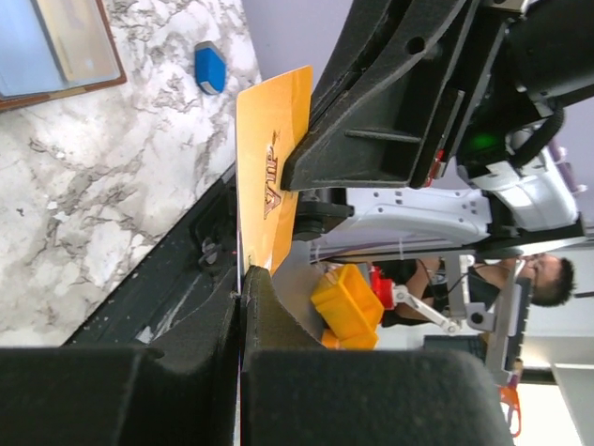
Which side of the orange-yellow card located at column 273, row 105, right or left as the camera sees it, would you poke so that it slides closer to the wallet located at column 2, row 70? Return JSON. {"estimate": "right"}
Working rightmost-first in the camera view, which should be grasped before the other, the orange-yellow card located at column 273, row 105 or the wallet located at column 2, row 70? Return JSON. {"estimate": "the orange-yellow card"}
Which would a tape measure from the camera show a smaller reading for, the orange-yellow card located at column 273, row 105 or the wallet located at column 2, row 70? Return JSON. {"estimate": "the orange-yellow card"}
